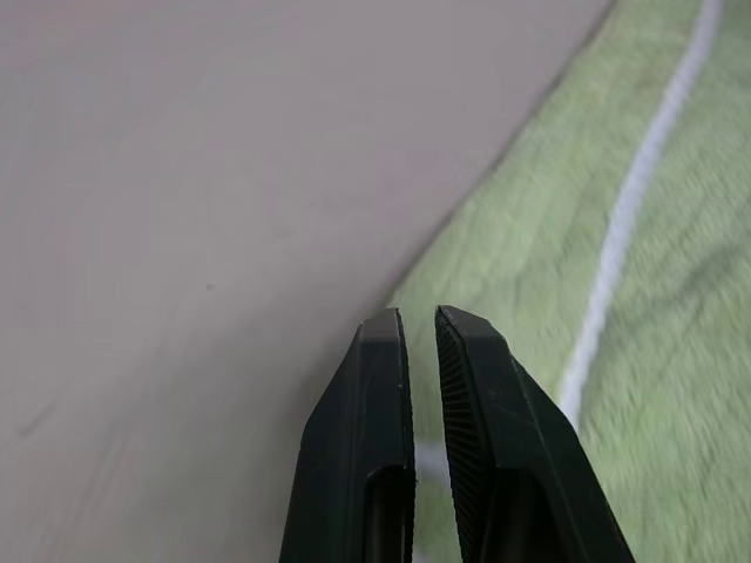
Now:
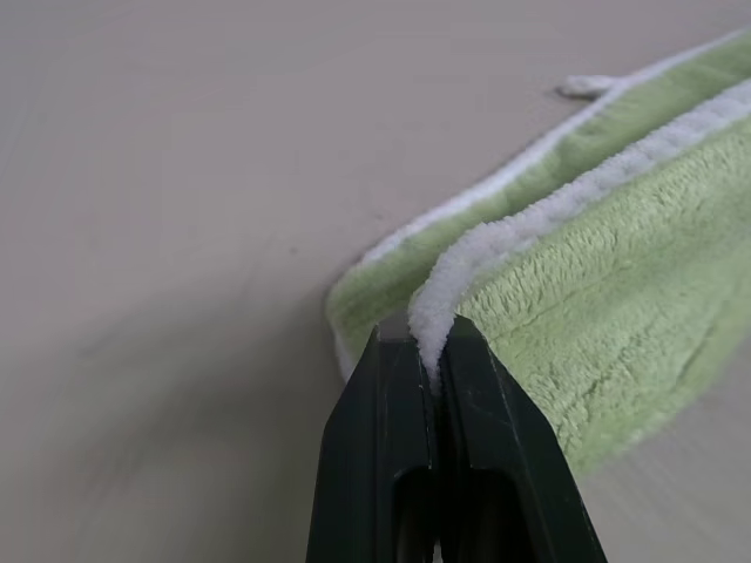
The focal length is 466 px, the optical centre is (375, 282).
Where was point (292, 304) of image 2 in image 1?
[204, 352]
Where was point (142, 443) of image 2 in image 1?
[73, 520]
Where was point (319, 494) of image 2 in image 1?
on the gripper
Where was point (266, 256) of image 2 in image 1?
[180, 308]
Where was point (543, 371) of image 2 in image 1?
hidden
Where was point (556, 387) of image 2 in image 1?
hidden
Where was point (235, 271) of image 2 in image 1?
[152, 330]
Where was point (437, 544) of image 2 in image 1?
on the gripper
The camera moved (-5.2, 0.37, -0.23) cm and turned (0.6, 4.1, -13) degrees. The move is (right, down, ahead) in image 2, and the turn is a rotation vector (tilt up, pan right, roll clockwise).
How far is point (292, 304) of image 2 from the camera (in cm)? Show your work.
Same point in image 1: (204, 352)
Lens distortion: small
Corrected for the turn = (204, 352) rotated by (-0.6, -4.1, 13) degrees = (153, 314)
Parallax in x = 153 − 292 = -139 px
Pixels from centre = 153 − 375 = -222 px
Depth = (focal length × move right − pixels from centre × move ahead) ÷ parallax = (466 × (-5.2) − (-222) × (-0.23)) ÷ (-139) = (-2423.2 − 51.06) ÷ (-139) = -2474.26 ÷ (-139) = 17.8 cm
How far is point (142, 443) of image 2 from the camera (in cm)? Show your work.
Same point in image 1: (73, 520)
Lens distortion: small
Corrected for the turn = (73, 520) rotated by (-0.6, -4.1, 13) degrees = (-29, 457)
Parallax in x = -29 − 142 = -171 px
Pixels from centre = -29 − 375 = -404 px
Depth = (focal length × move right − pixels from centre × move ahead) ÷ parallax = (466 × (-5.2) − (-404) × (-0.23)) ÷ (-171) = (-2423.2 − 92.92) ÷ (-171) = -2516.12 ÷ (-171) = 14.7 cm
